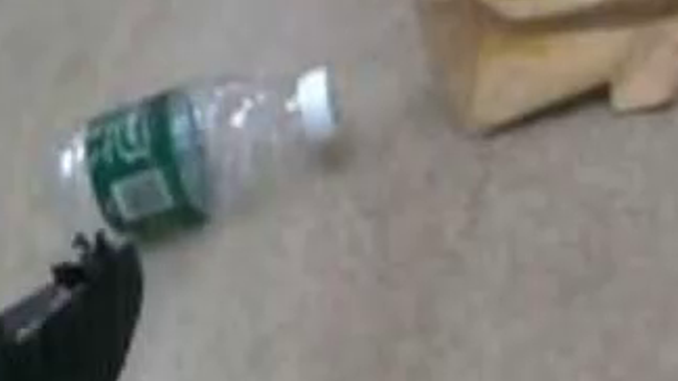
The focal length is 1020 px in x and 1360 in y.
In the real world, the longest dimension of the bottle is about 18.1 centimeters.
The z-distance from the camera to the bag is 59.4 centimeters.
Seen from the camera, the bottle lies at a depth of 61.6 centimeters.
